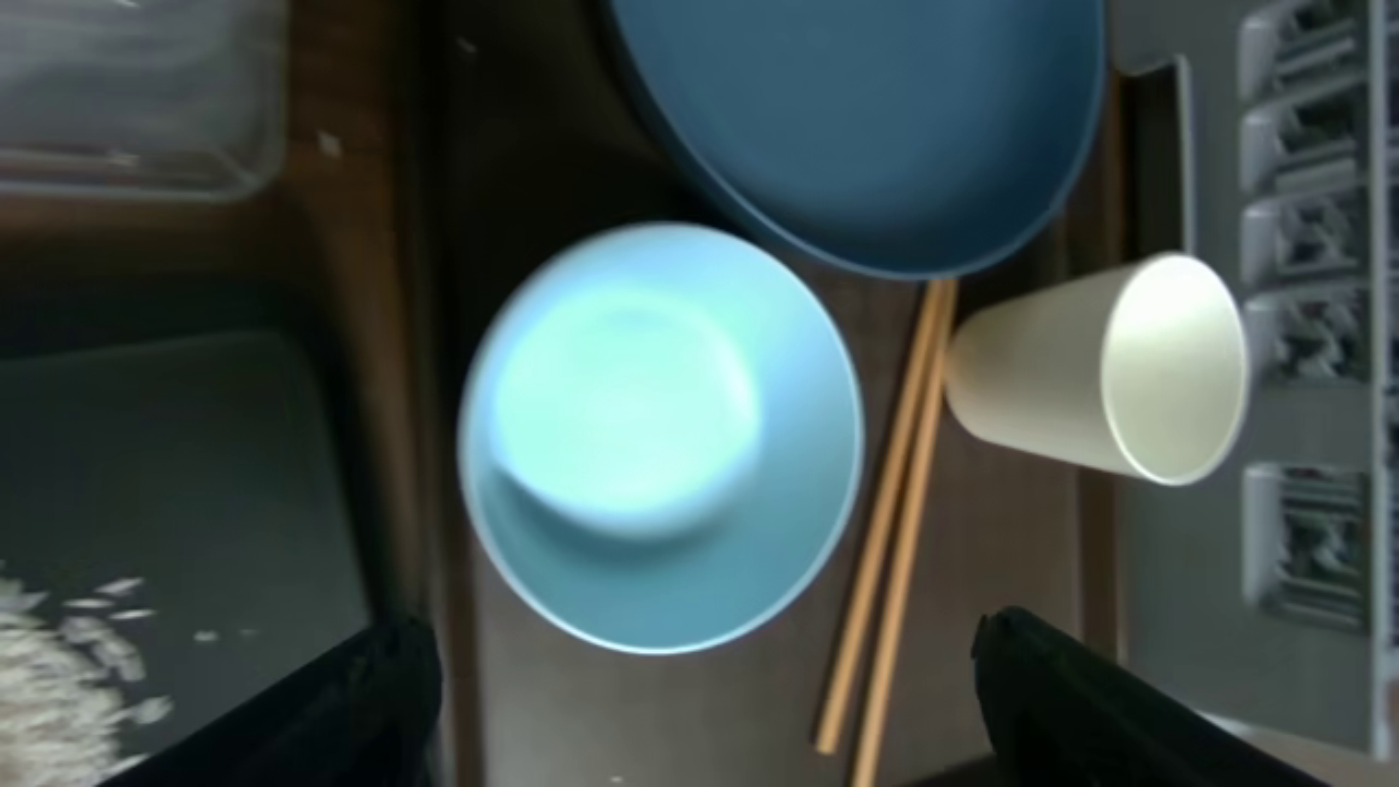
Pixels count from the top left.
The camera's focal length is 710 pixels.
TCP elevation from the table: 14.3 centimeters
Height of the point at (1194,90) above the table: 3.5 centimeters
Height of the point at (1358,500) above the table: 9.1 centimeters
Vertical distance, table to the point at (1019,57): 2.6 centimeters
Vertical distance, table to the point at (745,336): 2.0 centimeters
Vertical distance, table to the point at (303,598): 0.0 centimeters
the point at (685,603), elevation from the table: 3.1 centimeters
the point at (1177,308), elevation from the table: 7.3 centimeters
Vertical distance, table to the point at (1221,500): 4.6 centimeters
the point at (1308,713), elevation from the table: 7.6 centimeters
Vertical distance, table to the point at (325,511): 0.0 centimeters
